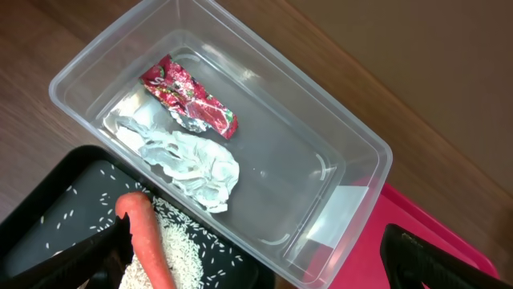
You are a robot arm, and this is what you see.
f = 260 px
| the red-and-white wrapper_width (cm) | 5.0 |
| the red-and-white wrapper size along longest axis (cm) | 13.7 |
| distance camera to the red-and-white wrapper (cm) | 34.4 |
